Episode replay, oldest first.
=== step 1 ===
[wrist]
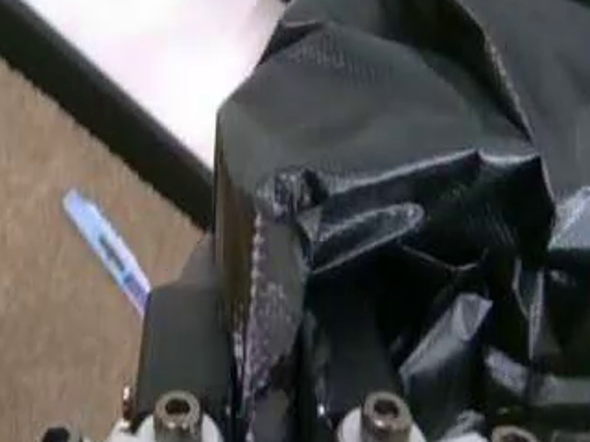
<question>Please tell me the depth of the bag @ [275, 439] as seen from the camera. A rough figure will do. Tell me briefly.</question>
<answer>The depth is 10 cm.</answer>
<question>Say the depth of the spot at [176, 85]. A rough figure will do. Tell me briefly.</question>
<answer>Estimated at 50 cm.</answer>
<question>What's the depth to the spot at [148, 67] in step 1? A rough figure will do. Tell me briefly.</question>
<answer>About 49 cm from the camera.</answer>
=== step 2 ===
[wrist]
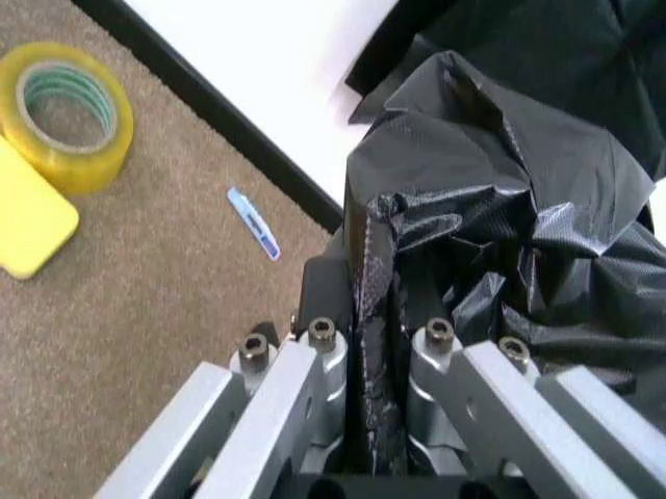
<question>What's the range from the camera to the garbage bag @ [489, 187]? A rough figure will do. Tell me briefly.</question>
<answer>About 11 cm.</answer>
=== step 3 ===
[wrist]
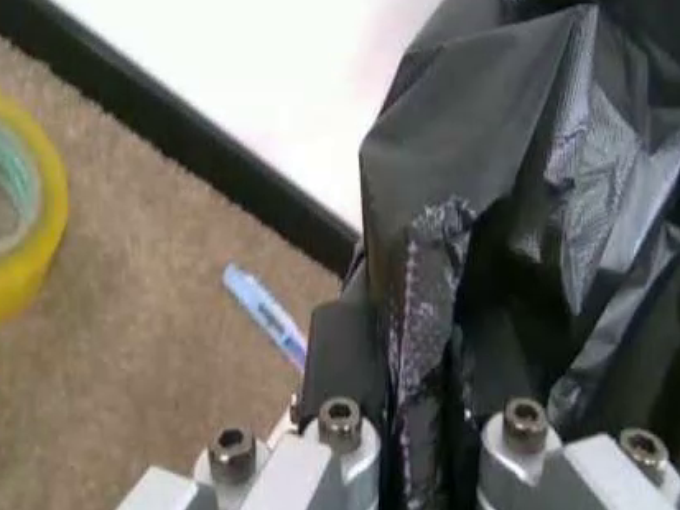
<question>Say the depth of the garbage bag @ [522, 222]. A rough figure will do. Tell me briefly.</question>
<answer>11 cm, roughly.</answer>
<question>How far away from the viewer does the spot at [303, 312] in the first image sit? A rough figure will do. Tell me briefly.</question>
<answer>Depth: 10 cm.</answer>
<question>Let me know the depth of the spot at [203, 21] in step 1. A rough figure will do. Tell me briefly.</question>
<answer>The depth is 46 cm.</answer>
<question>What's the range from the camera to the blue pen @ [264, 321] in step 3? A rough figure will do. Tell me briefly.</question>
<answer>Around 49 cm.</answer>
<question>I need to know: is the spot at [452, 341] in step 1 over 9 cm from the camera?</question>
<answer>yes</answer>
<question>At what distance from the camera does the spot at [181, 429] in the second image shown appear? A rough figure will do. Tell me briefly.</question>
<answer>Approximately 6 cm.</answer>
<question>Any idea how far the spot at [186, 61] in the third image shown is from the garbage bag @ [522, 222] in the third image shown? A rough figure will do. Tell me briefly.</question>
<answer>Best guess: 39 cm.</answer>
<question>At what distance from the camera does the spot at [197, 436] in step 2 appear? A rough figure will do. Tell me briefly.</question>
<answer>About 6 cm from the camera.</answer>
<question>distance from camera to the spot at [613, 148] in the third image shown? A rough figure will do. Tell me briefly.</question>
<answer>Its depth is about 12 cm.</answer>
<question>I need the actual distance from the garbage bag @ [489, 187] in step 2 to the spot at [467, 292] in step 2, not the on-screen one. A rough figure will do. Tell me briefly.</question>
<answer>The distance is about 3 cm.</answer>
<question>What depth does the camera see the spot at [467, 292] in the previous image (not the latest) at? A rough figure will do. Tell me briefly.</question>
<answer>13 cm.</answer>
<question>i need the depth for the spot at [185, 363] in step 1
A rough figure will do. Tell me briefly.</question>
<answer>I'd say 10 cm.</answer>
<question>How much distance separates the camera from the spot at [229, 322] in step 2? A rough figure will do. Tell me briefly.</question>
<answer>Roughly 46 cm from the viewpoint.</answer>
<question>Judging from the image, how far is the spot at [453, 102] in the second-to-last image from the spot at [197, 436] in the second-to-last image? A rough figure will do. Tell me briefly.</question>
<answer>Just about 12 cm.</answer>
